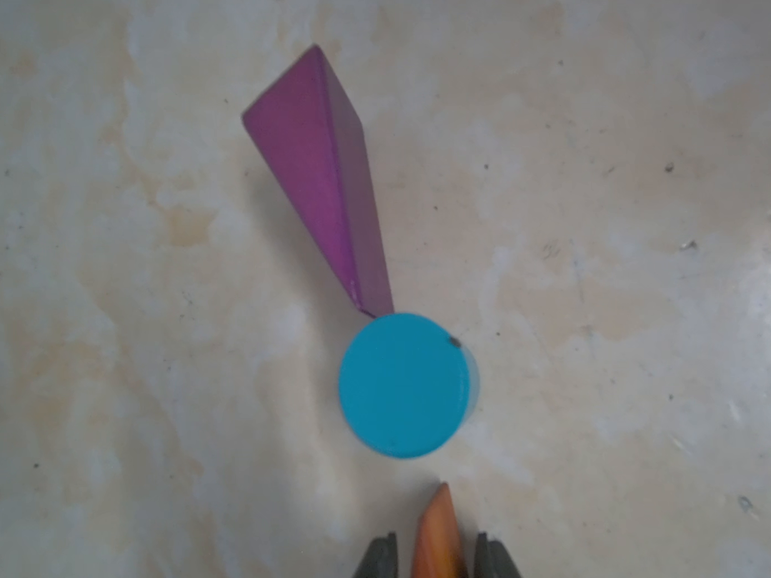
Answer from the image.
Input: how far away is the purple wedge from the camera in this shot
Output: 8.7 cm
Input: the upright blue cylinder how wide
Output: 2.9 cm
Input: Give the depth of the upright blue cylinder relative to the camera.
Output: 7.8 cm
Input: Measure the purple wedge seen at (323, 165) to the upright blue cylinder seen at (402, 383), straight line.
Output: 5.1 cm
